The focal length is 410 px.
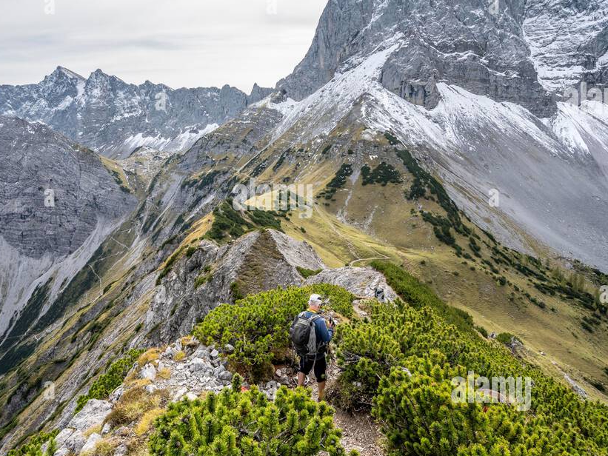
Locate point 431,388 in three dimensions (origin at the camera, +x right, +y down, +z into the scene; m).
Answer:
(3.04, 3.96, 10.16)

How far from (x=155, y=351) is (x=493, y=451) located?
43.8 feet

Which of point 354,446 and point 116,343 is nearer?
point 354,446

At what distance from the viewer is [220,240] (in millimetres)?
70559

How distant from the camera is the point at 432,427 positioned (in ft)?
30.8

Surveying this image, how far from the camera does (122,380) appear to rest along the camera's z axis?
1646 centimetres

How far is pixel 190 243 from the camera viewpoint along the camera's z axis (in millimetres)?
75953

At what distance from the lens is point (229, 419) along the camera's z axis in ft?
29.9

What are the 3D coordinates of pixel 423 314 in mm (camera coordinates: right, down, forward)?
(5439, 4111, 19362)

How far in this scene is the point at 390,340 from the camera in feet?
46.0

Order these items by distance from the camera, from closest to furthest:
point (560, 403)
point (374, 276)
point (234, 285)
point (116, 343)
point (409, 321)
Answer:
point (560, 403) → point (409, 321) → point (374, 276) → point (234, 285) → point (116, 343)

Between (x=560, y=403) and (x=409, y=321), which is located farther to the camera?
(x=409, y=321)

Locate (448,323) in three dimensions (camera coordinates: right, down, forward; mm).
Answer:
(6514, 4521, 19299)

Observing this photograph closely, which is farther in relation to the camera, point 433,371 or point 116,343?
point 116,343

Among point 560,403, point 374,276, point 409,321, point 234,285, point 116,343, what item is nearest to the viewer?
point 560,403

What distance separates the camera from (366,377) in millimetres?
13113

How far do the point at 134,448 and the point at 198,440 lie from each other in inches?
108

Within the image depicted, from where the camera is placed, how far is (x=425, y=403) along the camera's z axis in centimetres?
1015

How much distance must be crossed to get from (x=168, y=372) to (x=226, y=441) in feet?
23.2

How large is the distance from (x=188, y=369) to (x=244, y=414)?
18.2 ft

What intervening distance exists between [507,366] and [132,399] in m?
12.6

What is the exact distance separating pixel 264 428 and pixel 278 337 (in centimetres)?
655

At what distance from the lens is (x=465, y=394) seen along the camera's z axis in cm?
1031
